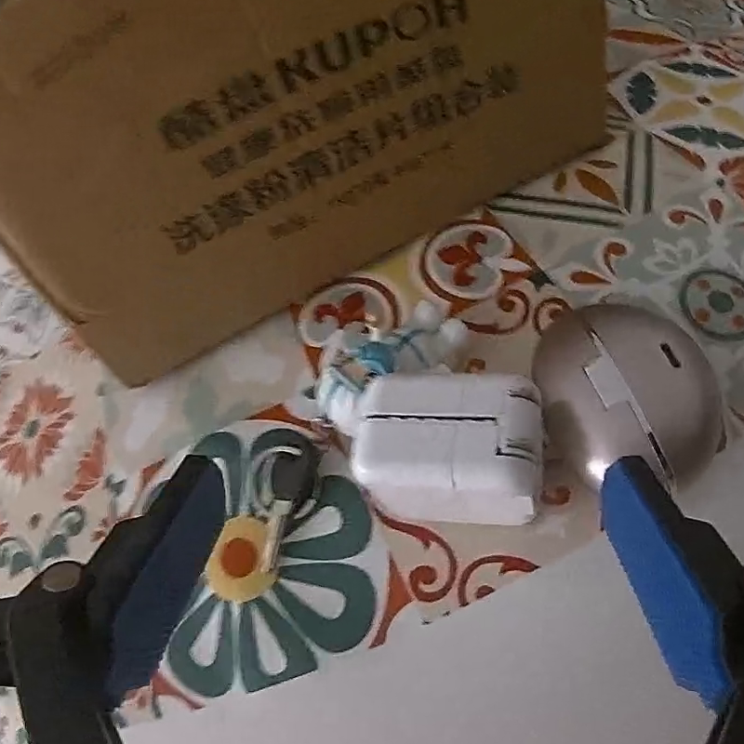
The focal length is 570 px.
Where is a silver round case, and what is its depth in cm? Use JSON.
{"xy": [632, 401], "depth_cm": 13.7}
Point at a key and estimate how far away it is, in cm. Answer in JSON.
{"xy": [288, 498], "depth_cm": 16.8}
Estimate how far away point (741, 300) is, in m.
0.178
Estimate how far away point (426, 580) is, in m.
0.149
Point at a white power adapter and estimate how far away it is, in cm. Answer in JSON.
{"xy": [451, 447], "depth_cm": 12.6}
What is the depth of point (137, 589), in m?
0.069
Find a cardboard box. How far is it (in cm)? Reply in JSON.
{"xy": [279, 99], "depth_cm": 15.8}
